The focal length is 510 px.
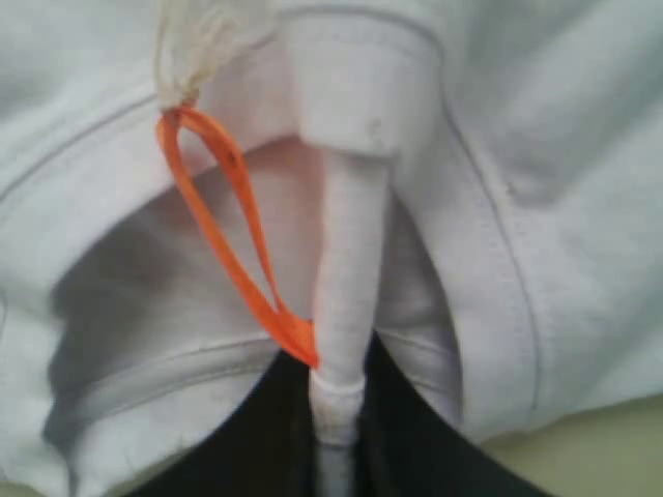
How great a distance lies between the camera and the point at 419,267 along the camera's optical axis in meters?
0.110

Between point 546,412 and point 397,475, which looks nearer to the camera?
point 397,475

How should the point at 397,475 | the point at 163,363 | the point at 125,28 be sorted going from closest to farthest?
the point at 397,475 → the point at 125,28 → the point at 163,363

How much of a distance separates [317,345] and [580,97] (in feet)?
0.228

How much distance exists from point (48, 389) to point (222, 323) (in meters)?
0.042

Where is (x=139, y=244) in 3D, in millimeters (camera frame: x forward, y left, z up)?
(111, 41, -4)

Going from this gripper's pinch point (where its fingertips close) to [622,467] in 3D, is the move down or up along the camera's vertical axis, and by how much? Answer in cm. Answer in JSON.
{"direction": "down", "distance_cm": 3.1}

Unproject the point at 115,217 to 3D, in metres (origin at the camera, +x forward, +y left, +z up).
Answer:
(0.099, 0.041, 0.001)

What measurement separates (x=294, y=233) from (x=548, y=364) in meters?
0.061

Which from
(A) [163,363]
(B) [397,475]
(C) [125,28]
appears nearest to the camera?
(B) [397,475]

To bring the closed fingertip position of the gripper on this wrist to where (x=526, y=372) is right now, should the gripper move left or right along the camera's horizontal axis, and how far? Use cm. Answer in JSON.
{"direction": "right", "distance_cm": 4.1}

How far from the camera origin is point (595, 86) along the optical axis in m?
0.098

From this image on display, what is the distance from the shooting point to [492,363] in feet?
0.360

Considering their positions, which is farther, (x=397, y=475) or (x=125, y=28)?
(x=125, y=28)

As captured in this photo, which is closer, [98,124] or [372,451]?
[372,451]

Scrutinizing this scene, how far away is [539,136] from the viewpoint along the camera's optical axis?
0.100m

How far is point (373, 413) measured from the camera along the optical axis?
7.9 cm

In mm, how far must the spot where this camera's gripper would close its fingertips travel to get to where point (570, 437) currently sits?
65

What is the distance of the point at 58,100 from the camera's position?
0.098m

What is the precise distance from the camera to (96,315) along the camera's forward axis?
0.114 metres

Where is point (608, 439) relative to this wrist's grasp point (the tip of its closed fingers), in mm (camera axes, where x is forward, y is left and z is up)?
(13, -70, -23)

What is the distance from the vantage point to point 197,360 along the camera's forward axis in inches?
4.66

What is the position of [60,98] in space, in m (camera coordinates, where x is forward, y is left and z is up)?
(0.098, 0.051, 0.024)

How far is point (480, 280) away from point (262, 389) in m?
0.049

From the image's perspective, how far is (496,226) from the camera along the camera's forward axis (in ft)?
0.344

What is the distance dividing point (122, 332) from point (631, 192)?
0.113m

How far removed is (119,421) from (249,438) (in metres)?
0.066
